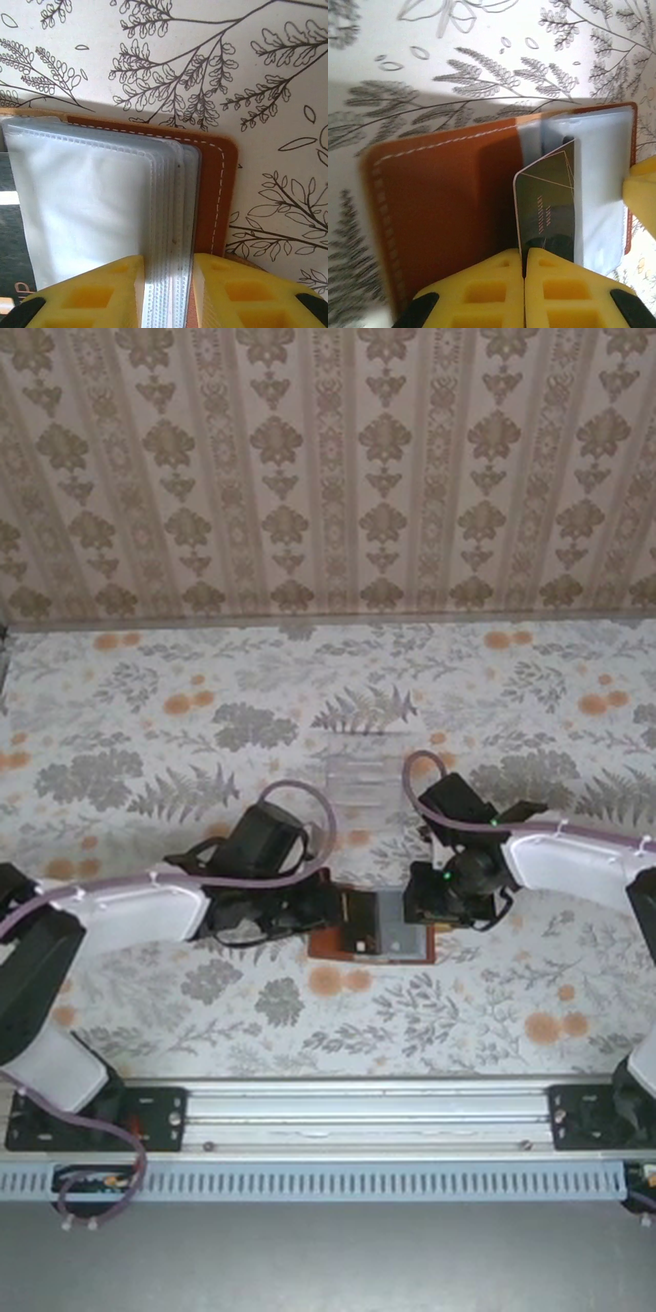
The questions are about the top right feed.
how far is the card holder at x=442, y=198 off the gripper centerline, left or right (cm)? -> 2.9cm to the left
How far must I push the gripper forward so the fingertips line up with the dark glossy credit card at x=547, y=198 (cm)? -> 1.6cm
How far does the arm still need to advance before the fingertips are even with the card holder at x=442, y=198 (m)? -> 0.010m
